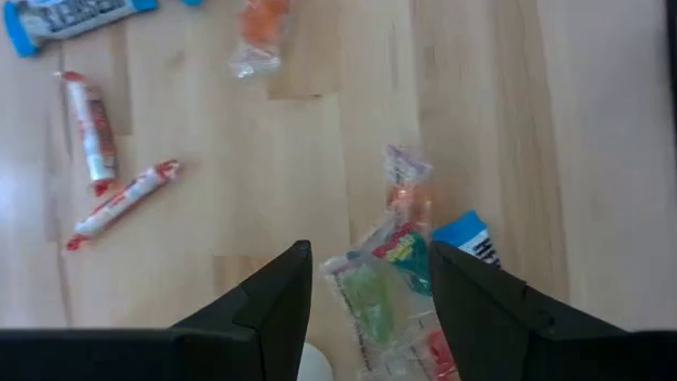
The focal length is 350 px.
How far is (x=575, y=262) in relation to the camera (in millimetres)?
202

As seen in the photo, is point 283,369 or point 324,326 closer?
point 283,369

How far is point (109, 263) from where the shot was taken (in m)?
0.224

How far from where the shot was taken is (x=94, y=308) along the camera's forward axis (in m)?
0.225

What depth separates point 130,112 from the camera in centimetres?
22.1

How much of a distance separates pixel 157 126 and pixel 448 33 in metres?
0.186

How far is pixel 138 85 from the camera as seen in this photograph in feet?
0.724

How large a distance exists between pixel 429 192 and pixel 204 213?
13.7 centimetres

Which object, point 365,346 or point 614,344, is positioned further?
point 365,346

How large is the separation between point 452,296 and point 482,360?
0.017m

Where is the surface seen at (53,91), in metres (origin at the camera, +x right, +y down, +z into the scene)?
(-0.183, -0.063, 0.225)

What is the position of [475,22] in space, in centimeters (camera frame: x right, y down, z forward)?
(7.9, -9.8, 20.4)

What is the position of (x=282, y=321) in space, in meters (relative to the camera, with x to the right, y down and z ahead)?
(-0.011, 0.026, 0.071)

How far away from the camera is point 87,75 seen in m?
0.223

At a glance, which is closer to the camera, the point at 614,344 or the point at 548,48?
the point at 614,344

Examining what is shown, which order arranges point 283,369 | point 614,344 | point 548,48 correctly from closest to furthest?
1. point 614,344
2. point 283,369
3. point 548,48

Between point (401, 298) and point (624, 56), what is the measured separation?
187 mm

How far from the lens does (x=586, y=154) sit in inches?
7.89

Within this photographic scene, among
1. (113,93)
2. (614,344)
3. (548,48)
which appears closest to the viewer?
(614,344)

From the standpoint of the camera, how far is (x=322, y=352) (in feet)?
0.701

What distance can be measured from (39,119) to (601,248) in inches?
13.96

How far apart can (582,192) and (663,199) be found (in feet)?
0.145

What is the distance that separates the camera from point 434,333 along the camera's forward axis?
201mm
